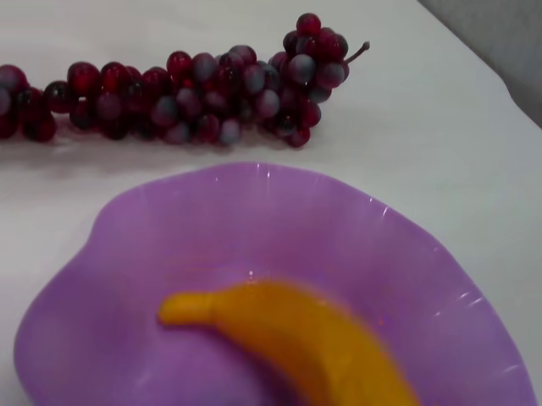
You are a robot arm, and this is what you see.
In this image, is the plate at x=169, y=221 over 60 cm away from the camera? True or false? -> false
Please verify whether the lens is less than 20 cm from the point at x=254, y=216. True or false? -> false
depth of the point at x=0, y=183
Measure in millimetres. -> 300 mm.
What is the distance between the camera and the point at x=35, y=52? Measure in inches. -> Roughly 15.5 in from the viewpoint.
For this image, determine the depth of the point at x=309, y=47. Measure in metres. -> The depth is 0.357 m.
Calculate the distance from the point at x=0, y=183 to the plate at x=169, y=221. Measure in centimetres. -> The distance is about 10.4 cm.
